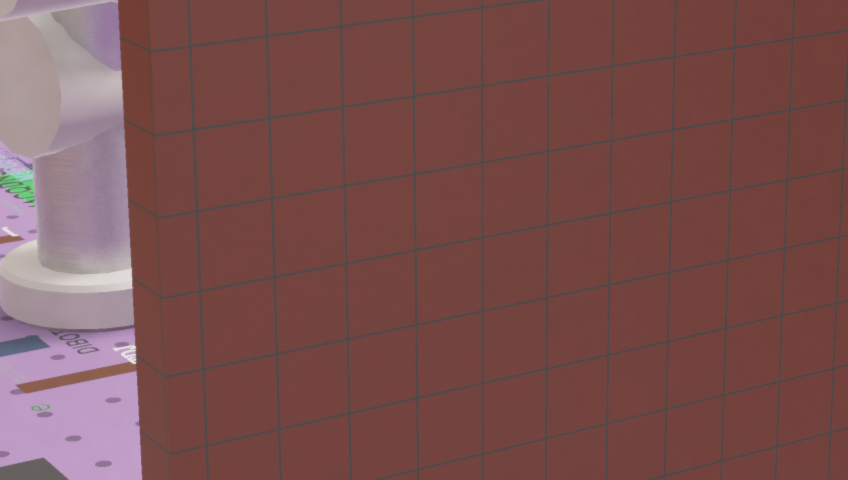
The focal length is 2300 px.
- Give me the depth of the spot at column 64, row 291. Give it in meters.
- About 1.61m.
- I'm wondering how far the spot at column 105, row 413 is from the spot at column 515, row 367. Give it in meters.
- Around 0.84m, point to point.
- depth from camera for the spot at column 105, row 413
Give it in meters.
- Around 1.47m.
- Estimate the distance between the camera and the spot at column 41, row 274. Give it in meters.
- I'd say 1.63m.
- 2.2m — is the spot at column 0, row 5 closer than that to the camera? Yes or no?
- Yes
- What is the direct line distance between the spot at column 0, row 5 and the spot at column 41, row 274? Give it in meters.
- approx 0.28m
